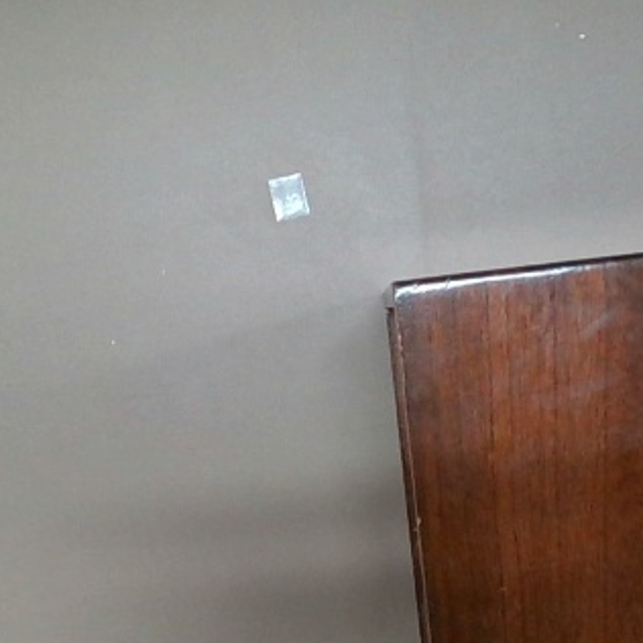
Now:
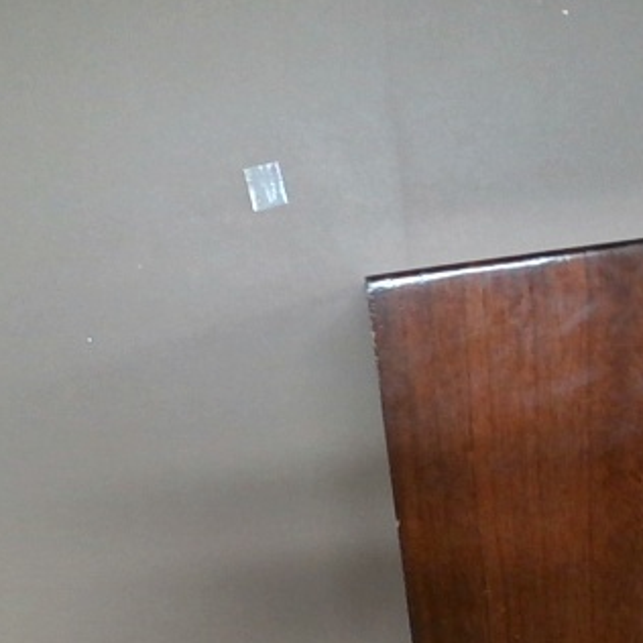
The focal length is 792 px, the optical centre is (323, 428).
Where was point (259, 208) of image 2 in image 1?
[282, 218]
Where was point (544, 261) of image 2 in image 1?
[564, 270]
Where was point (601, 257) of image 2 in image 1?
[619, 267]
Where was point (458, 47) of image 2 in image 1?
[478, 67]
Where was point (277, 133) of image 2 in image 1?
[301, 145]
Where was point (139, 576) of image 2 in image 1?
[155, 575]
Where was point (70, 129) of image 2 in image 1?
[100, 137]
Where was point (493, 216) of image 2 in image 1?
[509, 230]
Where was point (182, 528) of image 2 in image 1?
[198, 528]
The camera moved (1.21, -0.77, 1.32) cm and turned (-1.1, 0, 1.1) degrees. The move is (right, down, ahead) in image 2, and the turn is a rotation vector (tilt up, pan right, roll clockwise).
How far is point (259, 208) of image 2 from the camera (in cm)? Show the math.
In image 1: (282, 218)
Lens distortion: small
With the camera's turn undone = (282, 218) rotated by (1.1, 0, -1.1) degrees = (278, 202)
Disparity in x = 278 - 259 = 19 px
Pixels from centre = 278 - 323 = -45 px
Depth = (focal length · move right - pixels from centre · move ahead) / disparity = (792 · 1.21 - (-45) · 1.32) / 19 = (958.32 - (-59.4)) / 19 = 1017.72 / 19 = 53.6 cm
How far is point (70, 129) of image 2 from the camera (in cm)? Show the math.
In image 1: (100, 137)
Lens distortion: small
With the camera's turn undone = (100, 137) rotated by (1.1, 0, -1.1) degrees = (93, 124)
Disparity in x = 93 - 70 = 23 px
Pixels from centre = 93 - 323 = -230 px
Depth = (focal length · move right - pixels from centre · move ahead) / disparity = (792 · 1.21 - (-230) · 1.32) / 23 = (958.32 - (-303.6)) / 23 = 1261.92 / 23 = 54.9 cm
